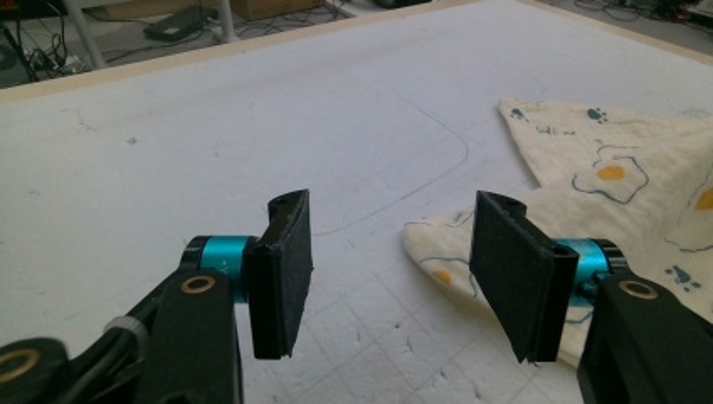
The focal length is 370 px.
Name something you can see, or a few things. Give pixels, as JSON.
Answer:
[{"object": "cloth", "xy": [612, 177]}]

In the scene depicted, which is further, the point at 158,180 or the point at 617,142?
the point at 617,142

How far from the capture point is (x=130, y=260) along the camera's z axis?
0.172m

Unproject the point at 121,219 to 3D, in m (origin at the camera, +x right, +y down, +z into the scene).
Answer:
(-0.123, 0.009, 0.190)

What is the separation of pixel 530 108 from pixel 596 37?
221 millimetres

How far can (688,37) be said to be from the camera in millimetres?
2330

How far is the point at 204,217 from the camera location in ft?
0.634

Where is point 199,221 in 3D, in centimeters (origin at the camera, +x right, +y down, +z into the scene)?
(-8.3, 1.0, 19.1)

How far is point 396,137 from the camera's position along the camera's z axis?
25.5cm

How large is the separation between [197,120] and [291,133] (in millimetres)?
69

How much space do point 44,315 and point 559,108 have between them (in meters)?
0.353

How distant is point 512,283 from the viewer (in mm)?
82

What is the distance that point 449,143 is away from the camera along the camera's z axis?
0.253 m

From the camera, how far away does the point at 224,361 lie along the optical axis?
0.168ft

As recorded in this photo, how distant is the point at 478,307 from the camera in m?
0.164

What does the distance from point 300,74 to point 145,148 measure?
14.2 centimetres

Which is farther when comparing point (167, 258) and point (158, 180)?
point (158, 180)

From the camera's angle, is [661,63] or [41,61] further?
[41,61]
